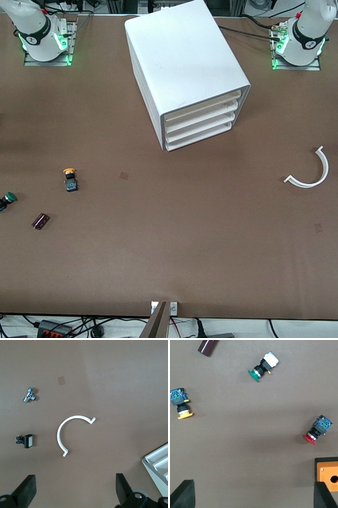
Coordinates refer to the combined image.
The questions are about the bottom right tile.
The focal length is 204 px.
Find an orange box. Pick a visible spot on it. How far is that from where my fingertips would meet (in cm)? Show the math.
Where the fingertips would meet: at (256, 485), depth ≈ 16.4 cm
Orange box: at (331, 474), depth ≈ 52.7 cm
Forward = object depth - fingertip depth = 52.7 - 16.4 = 36.3 cm
Right of the fingertips ≈ 17.3 cm
Down from the fingertips ≈ 10.4 cm
Straight-line distance = sqrt(forward^2 + right^2 + down^2) = sqrt(36.3^2 + 17.3^2 + 10.4^2) = 41.5 cm
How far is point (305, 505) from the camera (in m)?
0.610
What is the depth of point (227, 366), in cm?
53.6
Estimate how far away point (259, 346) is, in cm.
52.7
